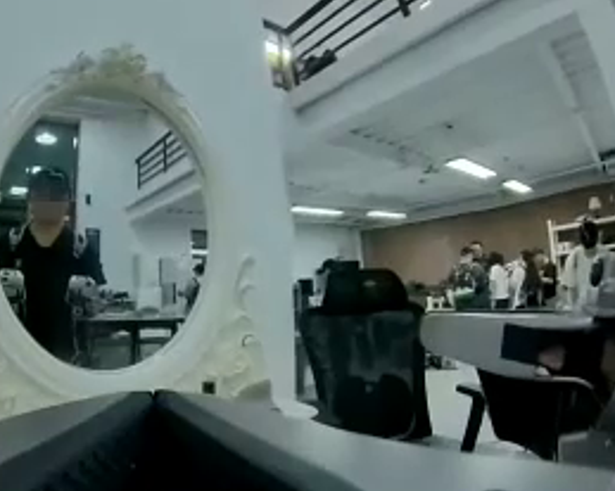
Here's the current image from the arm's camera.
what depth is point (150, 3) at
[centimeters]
Approx. 74.3 centimeters.

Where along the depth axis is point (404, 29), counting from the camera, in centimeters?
Approx. 329.8 centimeters.

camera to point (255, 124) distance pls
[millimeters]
Approx. 934 millimeters.

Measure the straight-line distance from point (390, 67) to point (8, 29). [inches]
Approx. 149.2 inches.

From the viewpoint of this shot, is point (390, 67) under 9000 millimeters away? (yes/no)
Yes.

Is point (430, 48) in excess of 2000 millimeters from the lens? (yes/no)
Yes.

